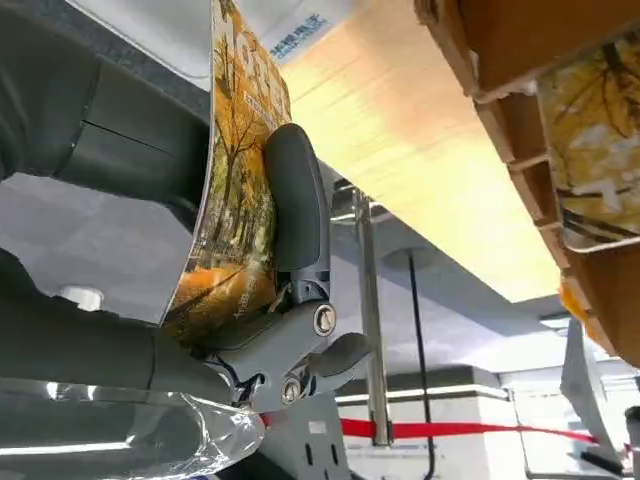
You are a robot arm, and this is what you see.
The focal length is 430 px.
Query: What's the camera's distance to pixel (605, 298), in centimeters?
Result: 20.1 cm
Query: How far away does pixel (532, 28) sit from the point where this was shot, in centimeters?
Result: 12.6 cm
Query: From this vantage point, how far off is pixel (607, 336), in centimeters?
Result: 19.0 cm
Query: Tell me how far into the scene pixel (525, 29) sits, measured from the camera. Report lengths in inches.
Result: 5.0 in
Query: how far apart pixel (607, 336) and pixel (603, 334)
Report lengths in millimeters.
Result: 2 mm
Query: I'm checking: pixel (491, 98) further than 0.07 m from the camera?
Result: yes
